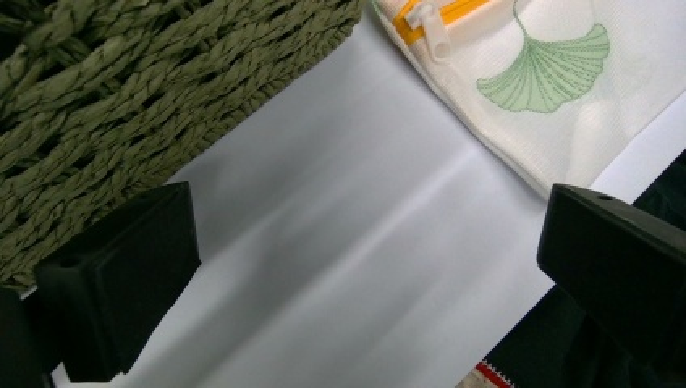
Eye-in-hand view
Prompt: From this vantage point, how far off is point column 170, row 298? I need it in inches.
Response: About 3.0 in

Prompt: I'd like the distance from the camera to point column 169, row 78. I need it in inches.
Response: About 3.3 in

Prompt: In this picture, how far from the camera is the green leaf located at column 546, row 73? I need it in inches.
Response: About 5.7 in

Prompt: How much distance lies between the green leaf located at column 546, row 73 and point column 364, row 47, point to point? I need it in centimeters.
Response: About 7.6 cm

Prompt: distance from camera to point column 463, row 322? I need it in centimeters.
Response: About 12.7 cm

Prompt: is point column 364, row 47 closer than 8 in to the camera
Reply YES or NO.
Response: YES

